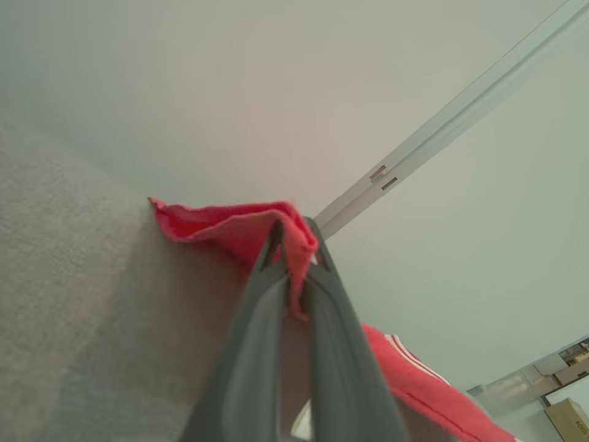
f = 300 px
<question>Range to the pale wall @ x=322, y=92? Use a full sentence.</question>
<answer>The distance from the camera to the pale wall @ x=322, y=92 is 46.8 cm.</answer>
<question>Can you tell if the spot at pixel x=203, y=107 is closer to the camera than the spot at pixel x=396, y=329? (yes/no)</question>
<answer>Yes.</answer>
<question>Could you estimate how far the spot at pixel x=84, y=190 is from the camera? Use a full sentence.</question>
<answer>From the viewpoint of this photo, the spot at pixel x=84, y=190 is 20.7 cm away.</answer>
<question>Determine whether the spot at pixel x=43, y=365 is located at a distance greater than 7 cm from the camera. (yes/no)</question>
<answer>Yes.</answer>
